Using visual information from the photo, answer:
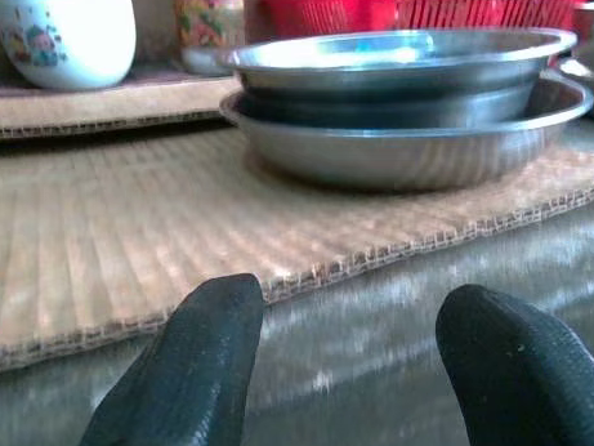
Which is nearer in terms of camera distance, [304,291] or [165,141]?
[304,291]

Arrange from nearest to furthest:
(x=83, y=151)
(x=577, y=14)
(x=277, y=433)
1. (x=277, y=433)
2. (x=83, y=151)
3. (x=577, y=14)

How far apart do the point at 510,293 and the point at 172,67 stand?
49.5 centimetres

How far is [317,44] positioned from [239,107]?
8.7 cm

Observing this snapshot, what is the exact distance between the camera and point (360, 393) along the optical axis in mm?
121

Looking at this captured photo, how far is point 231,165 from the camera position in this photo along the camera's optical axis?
0.249m

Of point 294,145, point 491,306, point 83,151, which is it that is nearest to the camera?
point 491,306

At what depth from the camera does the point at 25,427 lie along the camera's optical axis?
10.4cm

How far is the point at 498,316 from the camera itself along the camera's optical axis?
0.079 m

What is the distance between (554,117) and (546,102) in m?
0.051

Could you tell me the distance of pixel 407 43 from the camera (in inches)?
11.65

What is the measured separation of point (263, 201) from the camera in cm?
20.2

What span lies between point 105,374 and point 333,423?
5.3 centimetres

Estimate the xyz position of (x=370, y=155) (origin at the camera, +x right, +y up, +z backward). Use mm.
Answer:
(25, 23, -180)

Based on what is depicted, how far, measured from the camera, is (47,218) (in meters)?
0.194

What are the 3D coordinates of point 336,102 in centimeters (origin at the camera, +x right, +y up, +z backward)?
(1.4, 4.2, -18.8)

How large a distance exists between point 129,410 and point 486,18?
530 millimetres

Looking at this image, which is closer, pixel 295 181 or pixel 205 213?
pixel 205 213

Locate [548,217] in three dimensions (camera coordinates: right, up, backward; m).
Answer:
(0.091, 0.002, -0.186)

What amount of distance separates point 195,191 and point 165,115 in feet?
0.329

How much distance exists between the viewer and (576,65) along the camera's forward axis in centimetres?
33.5

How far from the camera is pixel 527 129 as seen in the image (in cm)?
17.7

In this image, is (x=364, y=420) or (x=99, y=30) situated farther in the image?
(x=99, y=30)
